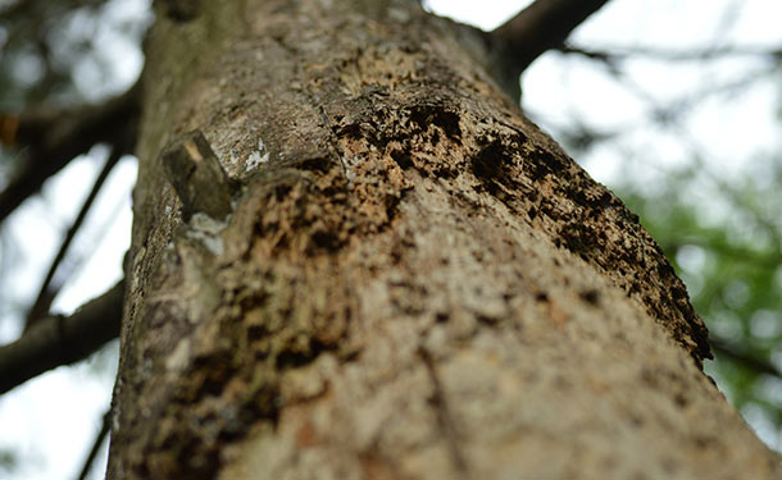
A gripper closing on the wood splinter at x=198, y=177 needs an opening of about three centimetres.
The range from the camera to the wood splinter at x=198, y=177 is thirty-nine centimetres.
